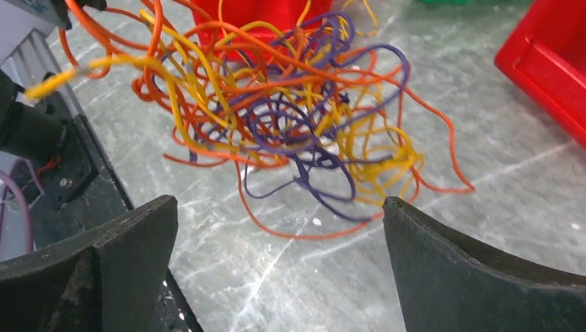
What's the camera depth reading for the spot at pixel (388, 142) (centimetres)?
About 29.4 centimeters from the camera.

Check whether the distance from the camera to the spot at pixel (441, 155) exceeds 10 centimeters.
yes

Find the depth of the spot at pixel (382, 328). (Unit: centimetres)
Estimated at 25.3 centimeters.

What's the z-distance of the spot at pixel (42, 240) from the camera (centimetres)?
Estimated at 43.1 centimeters.

